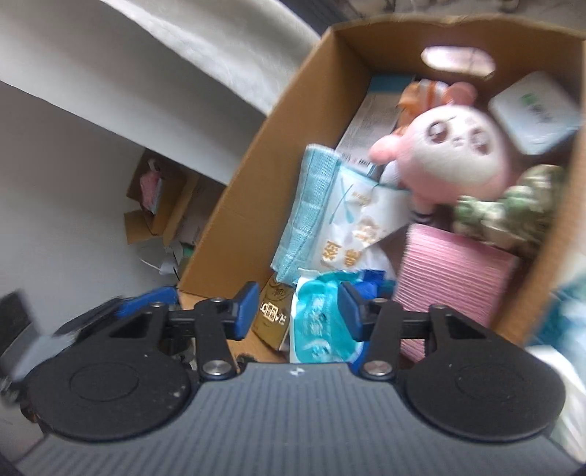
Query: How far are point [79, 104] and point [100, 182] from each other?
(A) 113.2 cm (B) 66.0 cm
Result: B
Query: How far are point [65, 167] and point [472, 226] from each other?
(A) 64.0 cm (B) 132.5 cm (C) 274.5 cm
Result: B
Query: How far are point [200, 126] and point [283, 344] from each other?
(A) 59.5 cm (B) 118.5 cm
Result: A
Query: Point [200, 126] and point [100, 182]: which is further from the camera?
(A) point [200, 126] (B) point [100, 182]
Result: B
